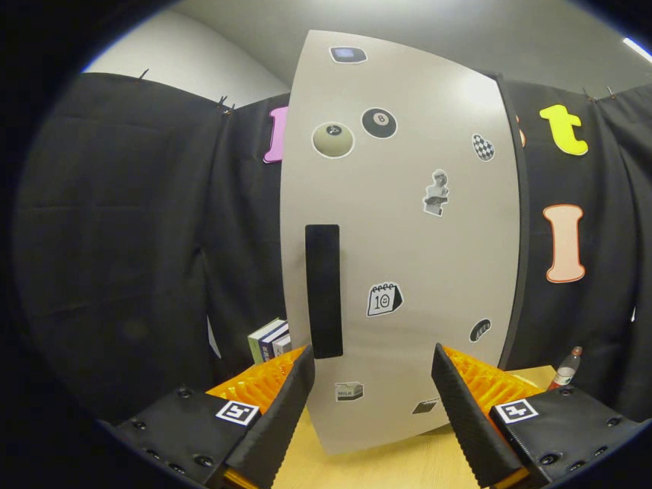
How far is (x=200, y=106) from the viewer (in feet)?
2.770

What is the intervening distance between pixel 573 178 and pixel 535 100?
0.408 m

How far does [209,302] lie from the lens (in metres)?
0.936

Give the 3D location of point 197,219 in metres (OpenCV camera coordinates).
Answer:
(-0.537, -0.119, 0.930)

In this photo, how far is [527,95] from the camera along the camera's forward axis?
56.1cm

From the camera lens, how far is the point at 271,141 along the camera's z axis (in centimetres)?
82.1

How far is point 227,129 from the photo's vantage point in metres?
0.920

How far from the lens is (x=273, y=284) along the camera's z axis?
0.826 meters

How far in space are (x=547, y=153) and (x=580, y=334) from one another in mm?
803

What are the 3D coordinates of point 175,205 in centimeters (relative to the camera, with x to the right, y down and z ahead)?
(-60.1, -17.3, 84.0)

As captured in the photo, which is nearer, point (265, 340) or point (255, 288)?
point (265, 340)

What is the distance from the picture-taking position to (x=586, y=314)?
48.2cm

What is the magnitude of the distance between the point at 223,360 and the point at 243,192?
32.51 inches

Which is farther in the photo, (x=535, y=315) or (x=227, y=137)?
(x=227, y=137)

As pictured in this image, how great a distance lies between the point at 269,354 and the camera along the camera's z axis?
0.601 meters

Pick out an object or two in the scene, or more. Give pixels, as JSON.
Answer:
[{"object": "cabinet", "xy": [409, 235]}, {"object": "tall dark handle", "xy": [323, 290]}]

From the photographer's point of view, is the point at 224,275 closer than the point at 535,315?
No

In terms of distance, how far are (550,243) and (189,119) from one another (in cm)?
149.4
